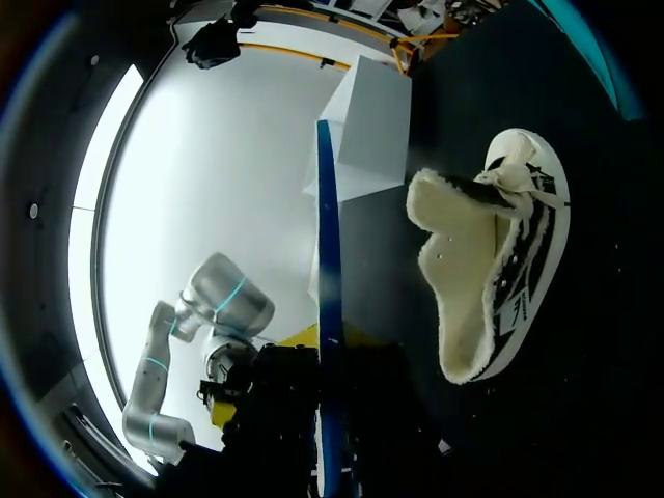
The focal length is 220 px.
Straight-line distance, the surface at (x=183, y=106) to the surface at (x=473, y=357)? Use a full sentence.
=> The Euclidean distance from the surface at (x=183, y=106) to the surface at (x=473, y=357) measures 208.4 centimeters.
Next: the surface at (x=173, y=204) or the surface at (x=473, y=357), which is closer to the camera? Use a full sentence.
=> Checking the surface at (x=173, y=204) against the surface at (x=473, y=357), the one with less depth is the surface at (x=473, y=357).
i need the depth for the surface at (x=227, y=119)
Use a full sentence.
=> Along the camera's viewing axis, the surface at (x=227, y=119) is 130.6 centimeters out.
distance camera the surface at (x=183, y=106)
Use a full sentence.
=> The surface at (x=183, y=106) appears at a camera distance of 117.0 centimeters.
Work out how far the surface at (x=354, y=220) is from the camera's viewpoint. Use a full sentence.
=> The estimated depth of the surface at (x=354, y=220) from the camera is 61.4 centimeters.
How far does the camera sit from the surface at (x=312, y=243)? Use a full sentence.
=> Relative to the camera, the surface at (x=312, y=243) sits at a depth of 157.0 centimeters.
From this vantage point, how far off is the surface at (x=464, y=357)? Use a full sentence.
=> The estimated depth of the surface at (x=464, y=357) from the camera is 18.0 centimeters.
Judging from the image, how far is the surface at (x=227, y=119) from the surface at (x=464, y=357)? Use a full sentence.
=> distance from the surface at (x=227, y=119) to the surface at (x=464, y=357) is roughly 180.8 centimeters
